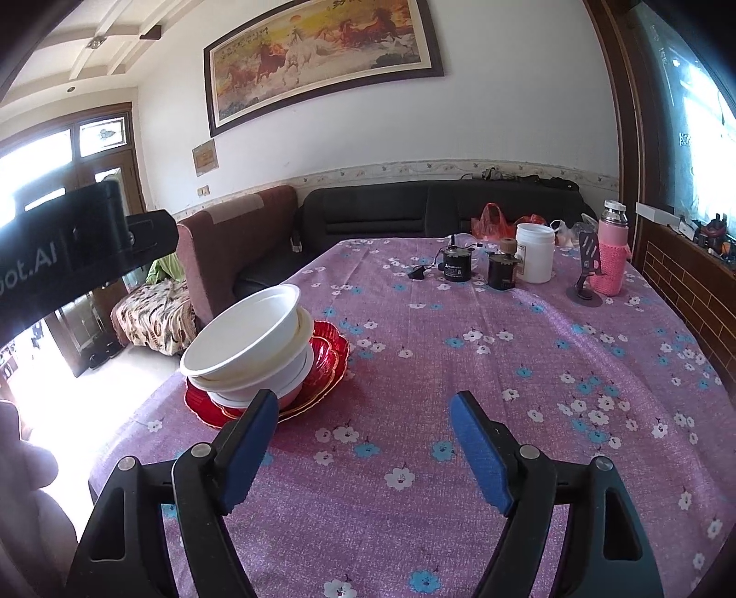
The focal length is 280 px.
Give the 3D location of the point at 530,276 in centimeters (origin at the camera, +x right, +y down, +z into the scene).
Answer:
(33.5, -8.3, 49.1)

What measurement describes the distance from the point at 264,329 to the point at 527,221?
1.260 m

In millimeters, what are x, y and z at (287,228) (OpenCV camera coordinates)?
(-527, -619, 1856)

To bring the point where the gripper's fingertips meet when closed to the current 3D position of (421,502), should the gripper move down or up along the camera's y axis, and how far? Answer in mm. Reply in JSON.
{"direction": "down", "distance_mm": 117}

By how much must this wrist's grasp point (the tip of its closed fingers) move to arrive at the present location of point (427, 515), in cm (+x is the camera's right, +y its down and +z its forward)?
(5.0, 12.2, 5.3)

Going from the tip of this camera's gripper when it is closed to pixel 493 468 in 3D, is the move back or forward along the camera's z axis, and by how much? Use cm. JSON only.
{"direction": "back", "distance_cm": 6.0}

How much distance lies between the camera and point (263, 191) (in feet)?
5.519

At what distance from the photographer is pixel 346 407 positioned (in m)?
0.301

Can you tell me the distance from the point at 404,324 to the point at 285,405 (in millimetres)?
228

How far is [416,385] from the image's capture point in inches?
12.49

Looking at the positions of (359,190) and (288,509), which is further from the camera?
(359,190)

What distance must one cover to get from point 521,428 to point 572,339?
0.191 meters

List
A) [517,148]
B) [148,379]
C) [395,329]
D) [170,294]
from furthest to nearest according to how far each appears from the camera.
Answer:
[170,294] > [148,379] > [517,148] > [395,329]

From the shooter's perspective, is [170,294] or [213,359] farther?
[170,294]

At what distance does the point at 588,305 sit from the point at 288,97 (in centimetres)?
218.1

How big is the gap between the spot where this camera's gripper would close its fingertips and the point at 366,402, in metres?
0.185

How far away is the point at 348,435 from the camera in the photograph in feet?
0.883

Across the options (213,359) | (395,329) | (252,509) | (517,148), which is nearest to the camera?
(252,509)

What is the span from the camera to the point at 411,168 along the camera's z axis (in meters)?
1.639

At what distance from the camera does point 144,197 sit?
2349 millimetres

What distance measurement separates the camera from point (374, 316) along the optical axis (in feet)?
1.504

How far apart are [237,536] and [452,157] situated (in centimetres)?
192.9

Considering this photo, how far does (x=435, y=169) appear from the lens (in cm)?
159.3

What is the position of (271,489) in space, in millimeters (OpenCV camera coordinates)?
(-84, 157, 214)

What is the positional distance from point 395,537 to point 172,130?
3344mm

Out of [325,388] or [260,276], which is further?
[260,276]

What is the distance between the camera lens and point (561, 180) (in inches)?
49.57
